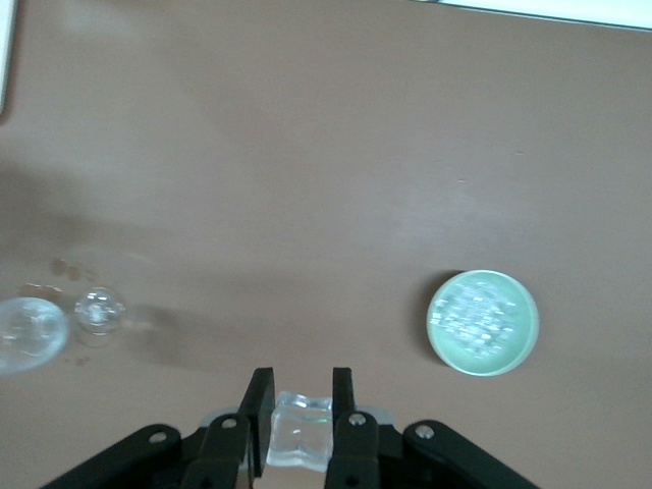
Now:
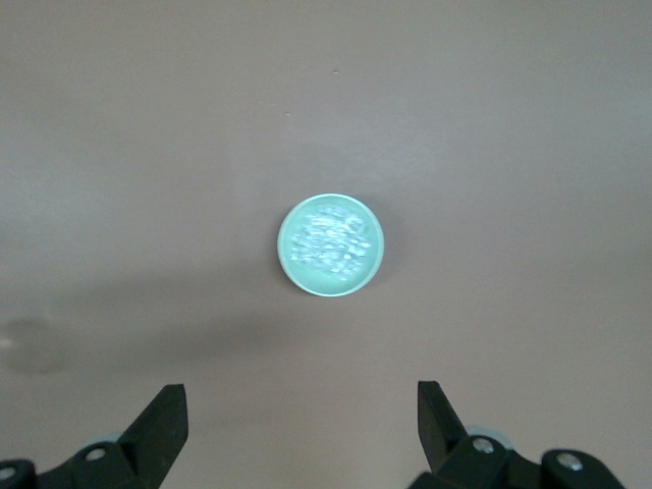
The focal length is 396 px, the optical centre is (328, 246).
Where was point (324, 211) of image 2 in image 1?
[476, 284]
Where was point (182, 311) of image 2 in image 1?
[305, 342]
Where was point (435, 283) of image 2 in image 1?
[565, 387]
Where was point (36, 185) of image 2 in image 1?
[208, 185]
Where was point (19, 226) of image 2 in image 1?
[180, 218]
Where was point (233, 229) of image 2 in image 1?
[379, 277]
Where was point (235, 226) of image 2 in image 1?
[382, 274]
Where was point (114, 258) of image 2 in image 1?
[257, 272]
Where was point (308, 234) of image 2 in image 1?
[455, 303]
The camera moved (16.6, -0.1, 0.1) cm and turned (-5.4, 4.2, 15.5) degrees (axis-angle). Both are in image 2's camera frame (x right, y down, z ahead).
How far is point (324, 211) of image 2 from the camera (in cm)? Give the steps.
Same point in image 1: (476, 284)
Lens distortion: small
Corrected for the turn = (476, 284) rotated by (5.4, -4.2, -15.5) degrees = (444, 210)
Disparity in x = 444 - 324 = 120 px
Pixels from centre = 444 - 328 = 116 px
Depth = (focal length * move right - pixels from centre * move ahead) / disparity = (396 * 16.6 - 116 * 0.1) / 120 = (6573.6 - 11.6) / 120 = 6562 / 120 = 54.7 cm
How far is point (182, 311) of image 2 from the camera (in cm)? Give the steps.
Same point in image 1: (305, 342)
Lens distortion: small
Corrected for the turn = (305, 342) rotated by (5.4, -4.2, -15.5) degrees = (298, 310)
Disparity in x = 298 - 182 = 116 px
Pixels from centre = 298 - 328 = -30 px
Depth = (focal length * move right - pixels from centre * move ahead) / disparity = (396 * 16.6 - (-30) * 0.1) / 116 = (6573.6 - (-3)) / 116 = 6576.6 / 116 = 56.7 cm
